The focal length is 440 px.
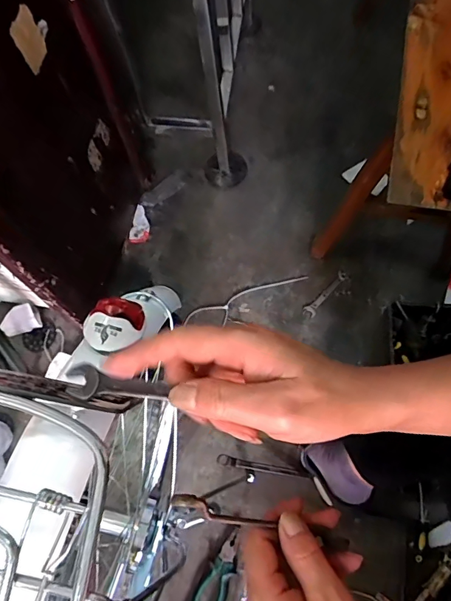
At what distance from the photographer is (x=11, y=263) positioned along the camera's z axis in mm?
649

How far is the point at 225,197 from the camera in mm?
1111

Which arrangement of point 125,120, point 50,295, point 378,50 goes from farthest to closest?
point 378,50, point 125,120, point 50,295

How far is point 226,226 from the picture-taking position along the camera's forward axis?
3.486 ft

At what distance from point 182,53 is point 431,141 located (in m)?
0.908

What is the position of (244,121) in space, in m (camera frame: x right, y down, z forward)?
(0.052, -0.478, 1.226)

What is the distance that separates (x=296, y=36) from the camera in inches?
53.13

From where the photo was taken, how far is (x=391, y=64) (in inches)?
48.28

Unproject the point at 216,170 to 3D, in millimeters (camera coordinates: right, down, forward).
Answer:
(-22, -325, 1141)

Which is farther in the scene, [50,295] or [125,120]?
[125,120]

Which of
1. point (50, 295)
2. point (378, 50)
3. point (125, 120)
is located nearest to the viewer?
point (50, 295)

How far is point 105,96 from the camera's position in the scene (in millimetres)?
877

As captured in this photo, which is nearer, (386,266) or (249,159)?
(386,266)

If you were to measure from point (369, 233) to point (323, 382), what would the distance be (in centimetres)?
87.6

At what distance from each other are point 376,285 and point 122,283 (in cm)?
57.4

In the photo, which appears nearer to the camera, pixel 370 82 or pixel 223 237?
pixel 223 237

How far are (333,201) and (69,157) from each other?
0.632 metres

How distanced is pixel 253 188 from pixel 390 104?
1.693ft

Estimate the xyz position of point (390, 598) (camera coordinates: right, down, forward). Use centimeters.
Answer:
(29.4, 53.1, 71.8)

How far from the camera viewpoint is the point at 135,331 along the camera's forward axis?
371 mm

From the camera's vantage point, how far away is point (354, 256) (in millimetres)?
1025

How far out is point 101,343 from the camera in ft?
1.168

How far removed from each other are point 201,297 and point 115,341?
2.167 feet
